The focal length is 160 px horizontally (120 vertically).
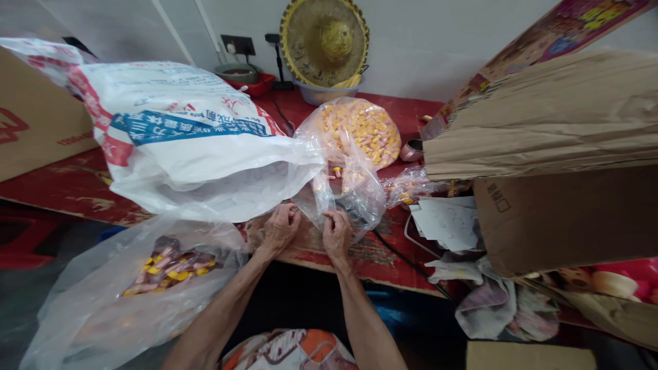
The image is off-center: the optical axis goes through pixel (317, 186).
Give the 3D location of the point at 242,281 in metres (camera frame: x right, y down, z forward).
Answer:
(-0.142, 0.238, 0.303)

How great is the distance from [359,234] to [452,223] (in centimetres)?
22.4

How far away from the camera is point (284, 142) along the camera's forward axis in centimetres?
42.3

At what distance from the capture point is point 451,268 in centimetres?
32.9

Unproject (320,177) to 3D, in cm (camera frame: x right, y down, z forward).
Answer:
(0.7, -3.8, 48.6)

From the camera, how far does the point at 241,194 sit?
47.8 centimetres

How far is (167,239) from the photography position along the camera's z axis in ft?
1.41

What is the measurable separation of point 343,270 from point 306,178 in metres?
0.31

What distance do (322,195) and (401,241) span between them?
25.7cm

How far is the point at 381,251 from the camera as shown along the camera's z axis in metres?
0.39

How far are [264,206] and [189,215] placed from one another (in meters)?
0.17

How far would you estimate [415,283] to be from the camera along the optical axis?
0.36 m

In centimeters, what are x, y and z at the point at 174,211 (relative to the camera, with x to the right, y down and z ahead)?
(-30.2, 6.9, 33.7)

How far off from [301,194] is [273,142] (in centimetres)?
21.0

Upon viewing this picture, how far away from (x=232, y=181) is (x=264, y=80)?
30.68 inches

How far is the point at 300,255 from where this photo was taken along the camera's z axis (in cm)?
38.0

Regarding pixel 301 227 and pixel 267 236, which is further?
pixel 301 227

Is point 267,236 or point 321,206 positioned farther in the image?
point 321,206

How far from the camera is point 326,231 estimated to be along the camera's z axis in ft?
1.21

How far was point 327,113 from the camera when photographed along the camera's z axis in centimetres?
63.0
